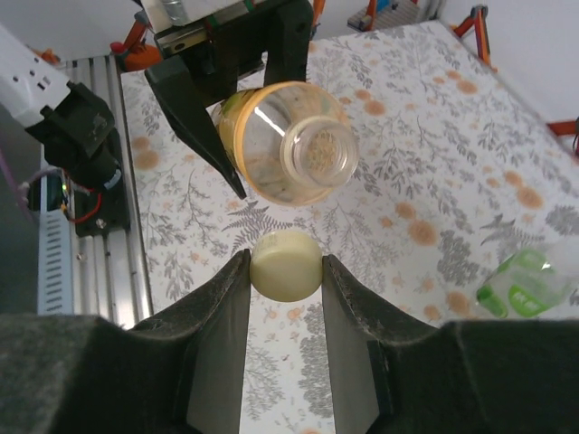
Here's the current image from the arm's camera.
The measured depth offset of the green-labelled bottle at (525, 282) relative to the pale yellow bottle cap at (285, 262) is 22.6 centimetres.
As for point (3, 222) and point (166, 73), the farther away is point (3, 222).
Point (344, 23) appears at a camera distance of 82.5 centimetres.
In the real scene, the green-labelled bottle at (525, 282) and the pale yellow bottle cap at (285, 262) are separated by 33.7 centimetres, point to point.
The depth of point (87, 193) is 51.4 centimetres.
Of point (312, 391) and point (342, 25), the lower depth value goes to point (312, 391).
